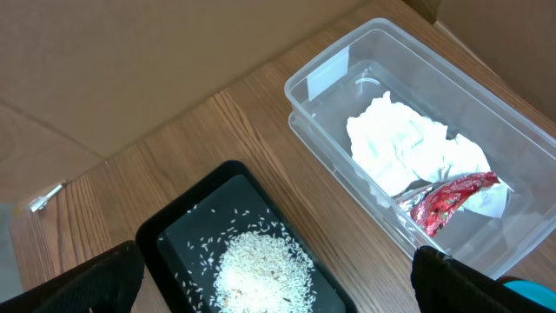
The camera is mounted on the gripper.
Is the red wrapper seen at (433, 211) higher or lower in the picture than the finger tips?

higher

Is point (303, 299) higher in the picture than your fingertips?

no

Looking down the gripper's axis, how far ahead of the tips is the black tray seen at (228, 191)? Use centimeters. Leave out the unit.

29.7

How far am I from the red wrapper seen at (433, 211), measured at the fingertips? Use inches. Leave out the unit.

13.3

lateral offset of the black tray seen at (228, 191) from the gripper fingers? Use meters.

0.078 to the left

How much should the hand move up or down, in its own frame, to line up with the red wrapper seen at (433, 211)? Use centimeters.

15.1 down

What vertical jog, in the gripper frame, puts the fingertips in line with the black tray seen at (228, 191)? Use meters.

0.167 down

